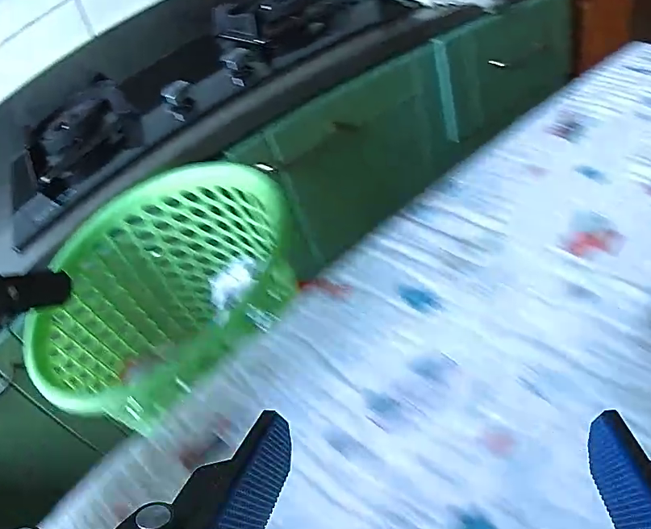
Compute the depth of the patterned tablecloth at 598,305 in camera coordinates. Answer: 26.0 centimeters.
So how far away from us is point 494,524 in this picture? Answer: 19.9 centimeters.
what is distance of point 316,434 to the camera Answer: 26.5 centimeters.
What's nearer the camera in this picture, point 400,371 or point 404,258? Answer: Point 400,371.
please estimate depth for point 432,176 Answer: 89.8 centimeters.
